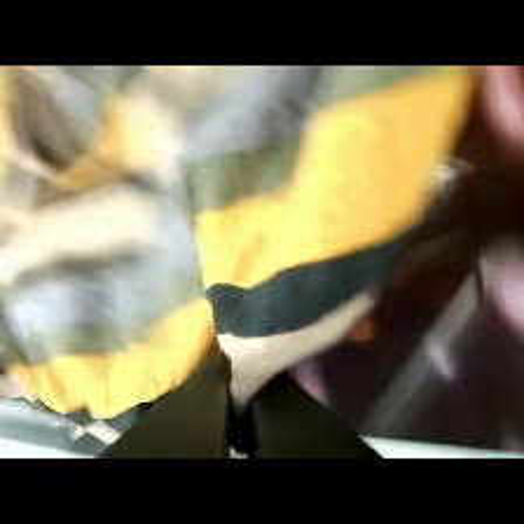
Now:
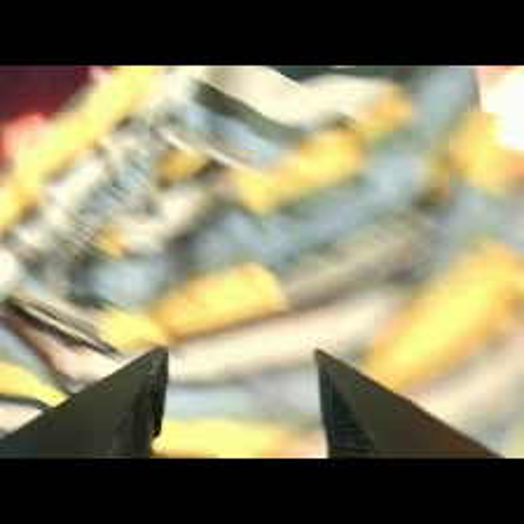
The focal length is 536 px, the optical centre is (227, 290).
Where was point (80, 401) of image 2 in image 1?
on the gripper
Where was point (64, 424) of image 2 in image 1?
on the gripper
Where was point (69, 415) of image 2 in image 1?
on the gripper
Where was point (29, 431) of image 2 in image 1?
on the gripper
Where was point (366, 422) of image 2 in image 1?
on the gripper
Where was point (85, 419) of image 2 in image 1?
on the gripper
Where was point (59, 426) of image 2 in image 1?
on the gripper
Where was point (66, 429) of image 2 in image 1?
on the gripper
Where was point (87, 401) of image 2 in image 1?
on the gripper
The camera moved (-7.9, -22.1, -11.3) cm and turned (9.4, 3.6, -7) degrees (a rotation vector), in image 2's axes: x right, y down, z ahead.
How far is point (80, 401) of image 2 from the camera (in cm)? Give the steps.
Same point in image 1: it moves with the camera, so can't triangulate
Depth by eye: about 15.2 cm
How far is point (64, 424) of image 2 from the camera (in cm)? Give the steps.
Same point in image 1: it moves with the camera, so can't triangulate
Depth by eye: about 13.8 cm
